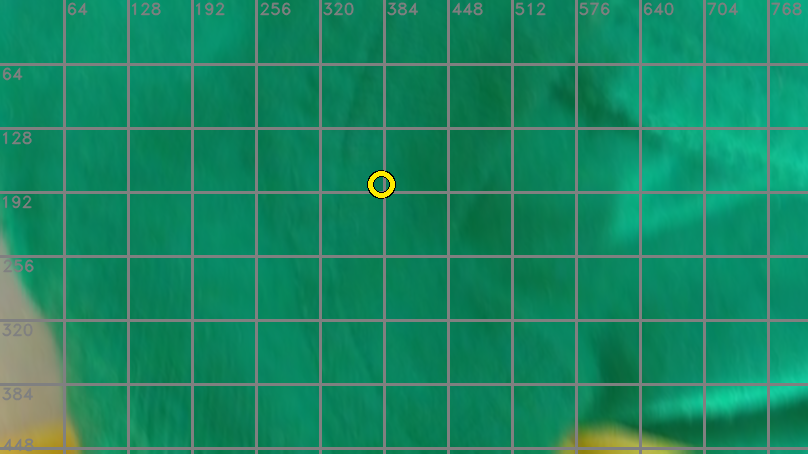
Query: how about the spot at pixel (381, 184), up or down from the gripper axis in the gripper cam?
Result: up
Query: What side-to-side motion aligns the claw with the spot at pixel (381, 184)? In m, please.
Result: right: 0.007 meters
